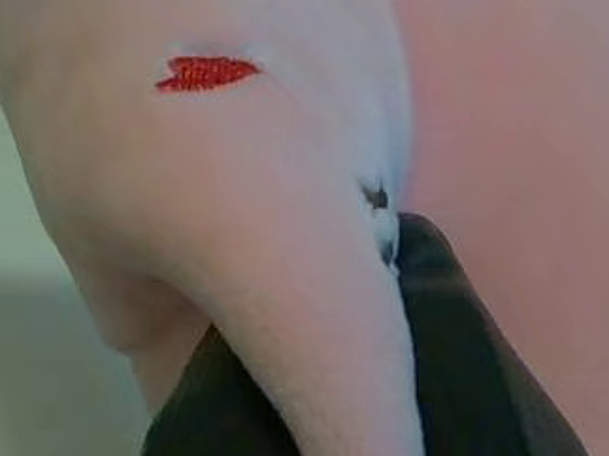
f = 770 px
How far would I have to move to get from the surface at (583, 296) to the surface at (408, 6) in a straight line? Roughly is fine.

About 5 cm.

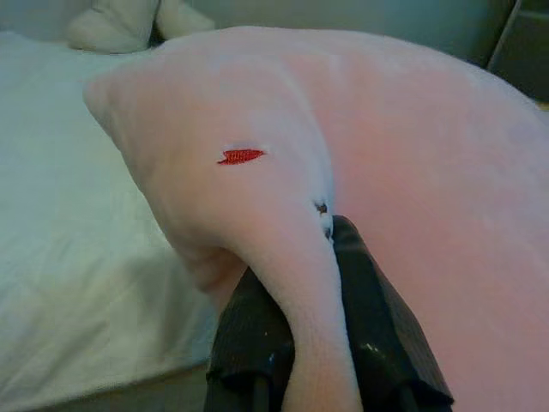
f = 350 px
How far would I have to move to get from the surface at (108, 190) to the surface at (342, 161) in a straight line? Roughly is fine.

About 52 cm.

